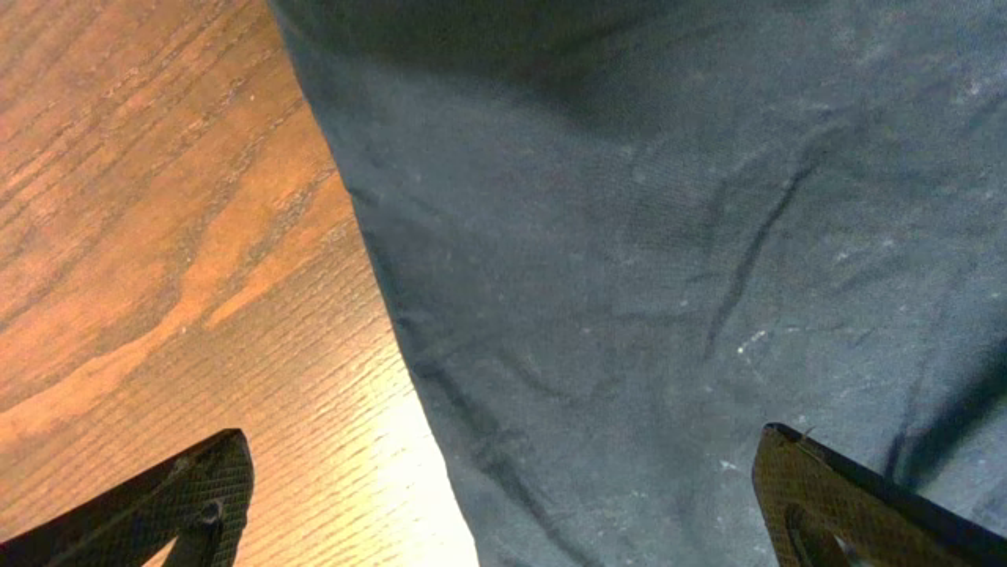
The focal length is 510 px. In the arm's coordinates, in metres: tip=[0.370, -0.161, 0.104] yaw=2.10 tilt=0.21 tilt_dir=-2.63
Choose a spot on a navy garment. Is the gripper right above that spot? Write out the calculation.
Navy garment: at (677, 186)
Spot straight below the gripper: (499, 310)
Gap right in the picture ≈ 0.058 m
Gap up in the picture ≈ 0.050 m
Picture right, in the arm's axes = (cos(yaw), sin(yaw)) = (cos(2.10), sin(2.10)) = (-0.505, 0.863)
Picture up, in the arm's axes = (-sin(yaw), cos(yaw)) = (-0.863, -0.505)
Move = gap right × picture right + gap up × picture up = 0.058 × (-0.505, 0.863) + 0.050 × (-0.863, -0.505) = (-0.072, 0.025) m
Goal = tip + move = (0.370, -0.161) + (-0.072, 0.025) = (0.298, -0.136) m
Length of the move = √((-0.072)² + 0.025²) = 0.076 m
Lined up (within 0.02 m)? 0.076 ≥ 0.02, so no
